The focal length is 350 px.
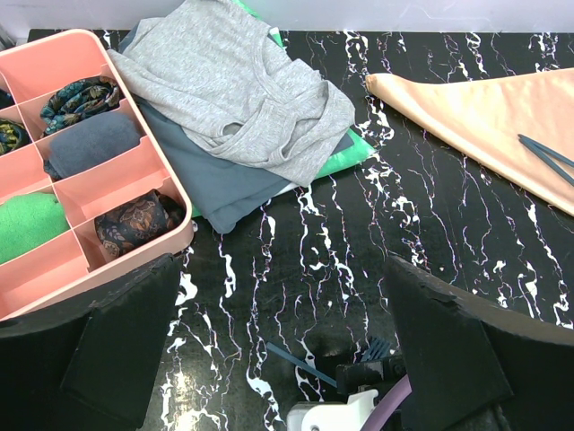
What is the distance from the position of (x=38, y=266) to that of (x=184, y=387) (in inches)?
8.15

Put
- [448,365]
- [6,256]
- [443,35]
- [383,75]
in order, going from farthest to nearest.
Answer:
[443,35] > [383,75] > [6,256] > [448,365]

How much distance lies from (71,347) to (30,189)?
450 millimetres

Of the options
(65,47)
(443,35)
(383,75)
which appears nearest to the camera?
(65,47)

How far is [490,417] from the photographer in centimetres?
7.7

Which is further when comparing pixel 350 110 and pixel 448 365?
pixel 350 110

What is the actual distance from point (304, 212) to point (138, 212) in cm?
20.6

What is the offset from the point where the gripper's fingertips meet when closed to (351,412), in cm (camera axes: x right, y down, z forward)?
(4.5, 11.4, 8.9)

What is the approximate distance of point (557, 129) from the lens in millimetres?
548

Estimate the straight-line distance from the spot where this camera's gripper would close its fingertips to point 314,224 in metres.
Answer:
0.31

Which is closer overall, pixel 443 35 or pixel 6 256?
pixel 6 256

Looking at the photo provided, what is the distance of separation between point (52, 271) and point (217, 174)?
221mm

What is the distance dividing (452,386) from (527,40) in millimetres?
742

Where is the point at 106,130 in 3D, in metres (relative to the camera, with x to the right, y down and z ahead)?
(-0.200, -0.097, 0.382)

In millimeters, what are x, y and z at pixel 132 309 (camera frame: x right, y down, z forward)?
(-45, 26, 101)

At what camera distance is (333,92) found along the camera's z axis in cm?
46.4

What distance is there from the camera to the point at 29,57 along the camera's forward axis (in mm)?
429

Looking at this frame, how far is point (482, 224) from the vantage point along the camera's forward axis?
1.568ft

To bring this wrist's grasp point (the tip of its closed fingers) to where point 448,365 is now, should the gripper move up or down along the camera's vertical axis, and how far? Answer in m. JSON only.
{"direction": "down", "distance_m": 0.020}

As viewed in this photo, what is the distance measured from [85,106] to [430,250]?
0.47 meters

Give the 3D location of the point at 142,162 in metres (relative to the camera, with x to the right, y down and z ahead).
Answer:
(-0.176, -0.068, 0.418)

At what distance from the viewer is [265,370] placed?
0.39m

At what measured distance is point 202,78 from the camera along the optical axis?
18.00 inches

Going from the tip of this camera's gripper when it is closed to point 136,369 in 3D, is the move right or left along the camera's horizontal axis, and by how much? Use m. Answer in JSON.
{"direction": "left", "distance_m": 0.044}

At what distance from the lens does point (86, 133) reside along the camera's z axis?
1.240 ft

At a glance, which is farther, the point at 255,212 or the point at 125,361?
the point at 255,212

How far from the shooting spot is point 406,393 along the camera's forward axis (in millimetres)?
194
